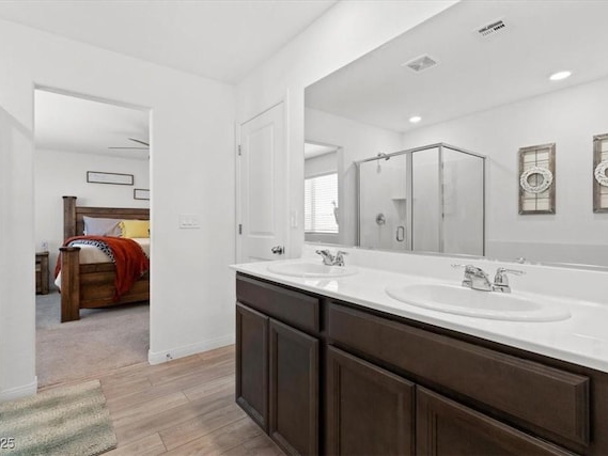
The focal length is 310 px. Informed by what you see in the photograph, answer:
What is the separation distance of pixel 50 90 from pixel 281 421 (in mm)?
2568

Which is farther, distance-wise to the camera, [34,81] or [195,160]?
[195,160]

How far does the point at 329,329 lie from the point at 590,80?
1.19 meters

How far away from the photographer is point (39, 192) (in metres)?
5.11

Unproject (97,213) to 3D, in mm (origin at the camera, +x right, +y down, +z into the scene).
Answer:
(-3734, -270, 5563)

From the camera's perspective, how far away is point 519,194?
3.83 ft

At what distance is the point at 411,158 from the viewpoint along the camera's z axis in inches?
59.6

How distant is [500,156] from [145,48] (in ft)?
8.04

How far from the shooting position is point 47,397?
1942 millimetres

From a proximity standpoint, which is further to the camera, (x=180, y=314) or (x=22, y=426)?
(x=180, y=314)

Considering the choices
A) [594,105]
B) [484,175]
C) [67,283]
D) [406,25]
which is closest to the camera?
[594,105]

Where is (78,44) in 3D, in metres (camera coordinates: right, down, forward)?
(-1.60, -1.31, 2.18)

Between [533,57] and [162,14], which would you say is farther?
[162,14]

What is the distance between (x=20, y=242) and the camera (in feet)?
6.48

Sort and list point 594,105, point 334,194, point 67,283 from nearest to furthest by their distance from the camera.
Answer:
1. point 594,105
2. point 334,194
3. point 67,283

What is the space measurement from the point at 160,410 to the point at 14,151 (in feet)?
6.13

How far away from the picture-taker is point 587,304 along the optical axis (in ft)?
3.25

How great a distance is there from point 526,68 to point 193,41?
6.79 ft

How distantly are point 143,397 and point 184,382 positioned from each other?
0.27 metres

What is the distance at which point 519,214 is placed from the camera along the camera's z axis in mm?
1170

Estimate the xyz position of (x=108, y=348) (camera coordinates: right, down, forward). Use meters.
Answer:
(-1.74, 1.07, 2.73)

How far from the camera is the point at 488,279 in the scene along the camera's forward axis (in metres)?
1.17

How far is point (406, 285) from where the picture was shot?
123 cm
